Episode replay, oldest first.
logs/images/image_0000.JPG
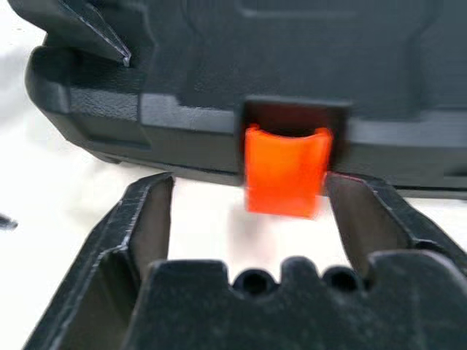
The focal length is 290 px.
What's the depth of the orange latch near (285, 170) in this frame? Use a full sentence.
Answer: From where the picture was taken, the orange latch near (285, 170) is about 11.0 centimeters away.
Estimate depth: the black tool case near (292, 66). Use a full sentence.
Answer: The camera depth at the black tool case near (292, 66) is 11.0 centimeters.
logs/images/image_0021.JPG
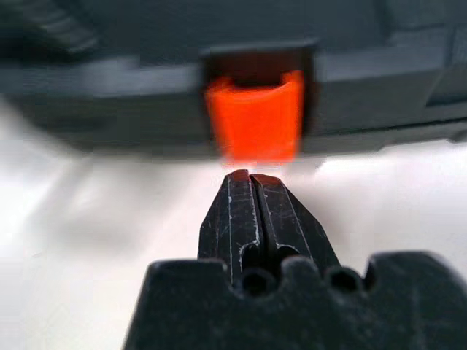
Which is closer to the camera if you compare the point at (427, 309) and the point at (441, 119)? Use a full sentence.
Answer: Of the point at (427, 309) and the point at (441, 119), the shallower in depth is the point at (427, 309).
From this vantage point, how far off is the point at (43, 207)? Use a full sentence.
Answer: Along the camera's viewing axis, the point at (43, 207) is 13.7 centimeters out.
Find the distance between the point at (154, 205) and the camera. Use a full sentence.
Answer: Seen from the camera, the point at (154, 205) lies at a depth of 13.0 centimeters.
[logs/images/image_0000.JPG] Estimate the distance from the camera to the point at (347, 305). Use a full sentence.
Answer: The point at (347, 305) is at a depth of 5.2 centimeters.
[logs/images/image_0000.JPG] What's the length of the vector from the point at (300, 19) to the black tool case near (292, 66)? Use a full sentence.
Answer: Measured in 3D, the distance from the point at (300, 19) to the black tool case near (292, 66) is 2.6 centimeters.
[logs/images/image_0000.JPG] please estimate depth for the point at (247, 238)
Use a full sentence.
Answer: Judging by eye, the point at (247, 238) is 13.6 centimeters from the camera.
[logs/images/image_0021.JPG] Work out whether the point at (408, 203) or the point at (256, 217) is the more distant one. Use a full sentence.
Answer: Checking the point at (408, 203) against the point at (256, 217), the farther from the camera turns out to be the point at (408, 203).
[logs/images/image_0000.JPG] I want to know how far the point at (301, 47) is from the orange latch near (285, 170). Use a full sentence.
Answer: The orange latch near (285, 170) lies at a distance from the point at (301, 47) of about 4.9 centimeters.
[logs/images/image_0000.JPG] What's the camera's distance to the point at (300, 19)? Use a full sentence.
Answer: The z-distance from the camera to the point at (300, 19) is 12.0 centimeters.
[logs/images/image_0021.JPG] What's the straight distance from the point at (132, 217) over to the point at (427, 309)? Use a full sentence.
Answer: distance from the point at (132, 217) to the point at (427, 309) is roughly 11.1 centimeters
